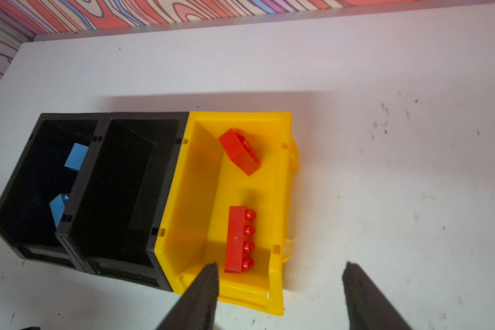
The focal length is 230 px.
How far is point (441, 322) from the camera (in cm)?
21.7
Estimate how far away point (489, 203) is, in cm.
24.1
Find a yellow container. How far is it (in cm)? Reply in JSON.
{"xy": [211, 186], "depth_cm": 29.4}
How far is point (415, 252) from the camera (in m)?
0.240
